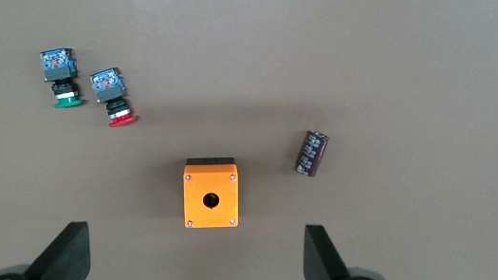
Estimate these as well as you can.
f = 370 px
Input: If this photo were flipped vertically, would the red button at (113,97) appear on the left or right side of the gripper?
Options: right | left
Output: left
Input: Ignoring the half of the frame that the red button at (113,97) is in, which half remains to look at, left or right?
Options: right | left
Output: right
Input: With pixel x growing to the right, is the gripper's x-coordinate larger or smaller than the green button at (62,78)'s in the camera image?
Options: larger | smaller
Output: larger
